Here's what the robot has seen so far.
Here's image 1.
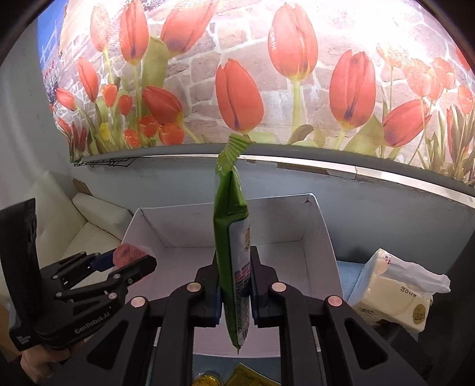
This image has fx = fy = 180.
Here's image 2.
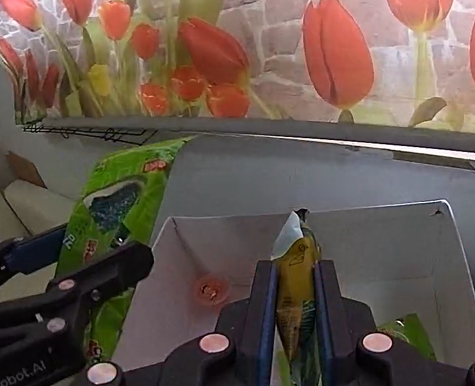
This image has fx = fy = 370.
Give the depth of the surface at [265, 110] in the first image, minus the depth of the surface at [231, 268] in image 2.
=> -21.5 centimeters
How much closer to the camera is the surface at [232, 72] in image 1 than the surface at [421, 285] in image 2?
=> 17.9 centimeters
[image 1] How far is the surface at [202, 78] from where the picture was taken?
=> 19.9 centimeters
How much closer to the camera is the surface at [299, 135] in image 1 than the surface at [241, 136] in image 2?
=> 26.4 centimeters
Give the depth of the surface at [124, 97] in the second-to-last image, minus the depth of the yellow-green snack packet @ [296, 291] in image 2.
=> 14.4 centimeters
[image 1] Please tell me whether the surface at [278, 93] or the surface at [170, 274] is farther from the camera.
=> the surface at [170, 274]
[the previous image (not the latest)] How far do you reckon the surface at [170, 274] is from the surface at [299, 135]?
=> 31.8 centimeters
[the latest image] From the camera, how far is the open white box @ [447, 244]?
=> 29.4 centimeters
